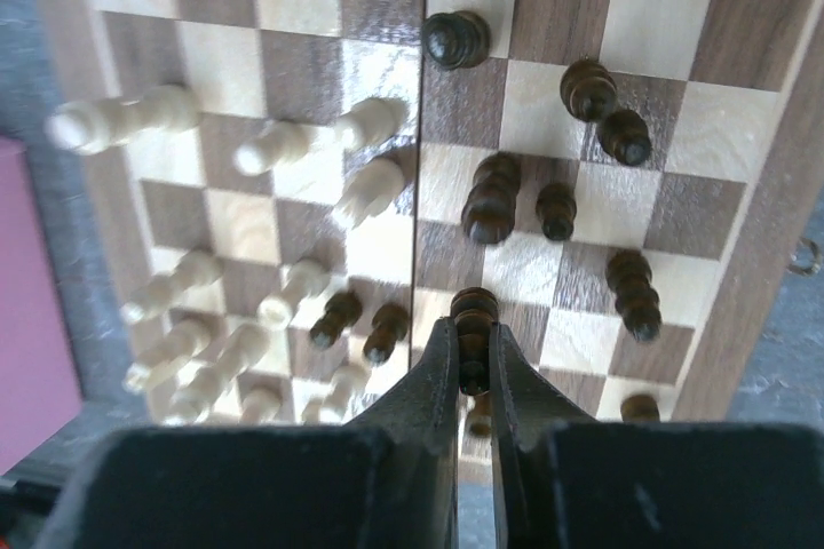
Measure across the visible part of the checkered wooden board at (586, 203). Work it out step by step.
Actual size ≈ 12.0 cm
Endpoints: (418, 195), (743, 212)
Size in the image = sqrt((743 - 418)^2 + (212 - 195)^2) = 325 px
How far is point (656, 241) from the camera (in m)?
0.187
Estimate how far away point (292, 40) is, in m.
0.170
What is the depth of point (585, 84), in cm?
13.3
